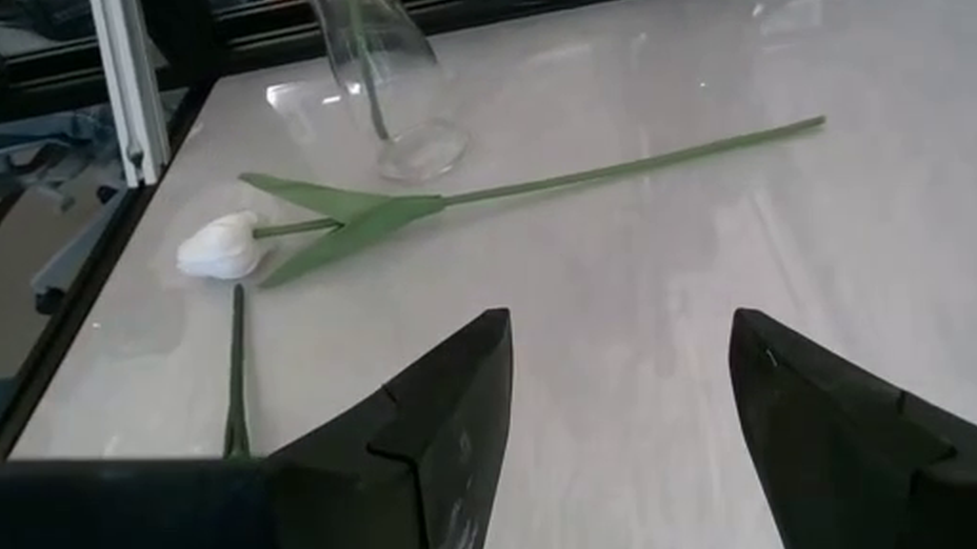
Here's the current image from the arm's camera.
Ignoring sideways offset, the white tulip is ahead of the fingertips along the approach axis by 17 cm.
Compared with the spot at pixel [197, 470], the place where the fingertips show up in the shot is higher.
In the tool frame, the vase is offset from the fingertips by 10 cm left, 2 cm up and 21 cm forward.
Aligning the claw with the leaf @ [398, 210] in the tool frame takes 9 cm left and 4 cm down.
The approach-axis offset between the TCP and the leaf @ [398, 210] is 19 cm.
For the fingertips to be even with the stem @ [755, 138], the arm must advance 21 cm.
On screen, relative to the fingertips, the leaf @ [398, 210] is higher.
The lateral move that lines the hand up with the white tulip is 18 cm left.
